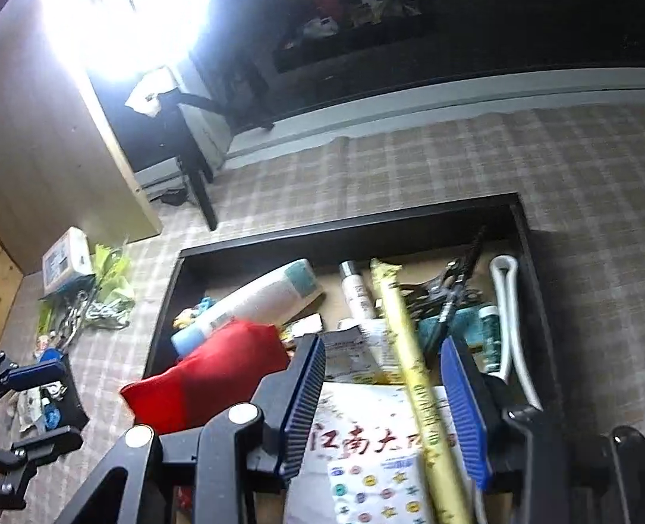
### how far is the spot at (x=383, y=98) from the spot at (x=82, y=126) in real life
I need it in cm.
42.9 cm

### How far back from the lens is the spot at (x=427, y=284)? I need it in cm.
29.6 cm

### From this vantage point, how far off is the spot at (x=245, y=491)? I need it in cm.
5.8 cm

